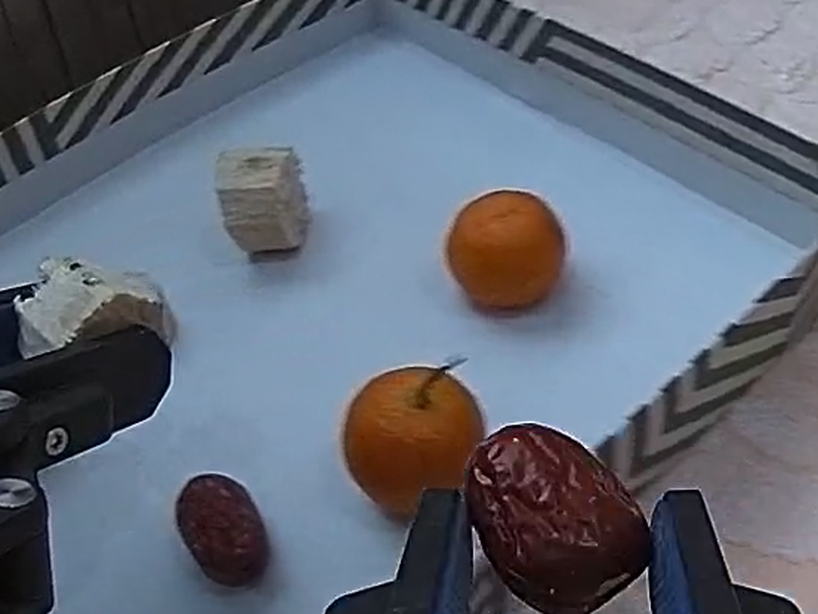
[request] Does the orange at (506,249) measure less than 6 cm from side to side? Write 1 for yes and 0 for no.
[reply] 1
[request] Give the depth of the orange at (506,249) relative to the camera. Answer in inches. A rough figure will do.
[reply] 9 in
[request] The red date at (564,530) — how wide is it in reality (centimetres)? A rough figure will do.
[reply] 3 cm
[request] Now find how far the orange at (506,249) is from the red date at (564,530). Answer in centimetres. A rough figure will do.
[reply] 13 cm
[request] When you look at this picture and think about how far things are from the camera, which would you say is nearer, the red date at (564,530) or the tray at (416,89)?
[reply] the red date
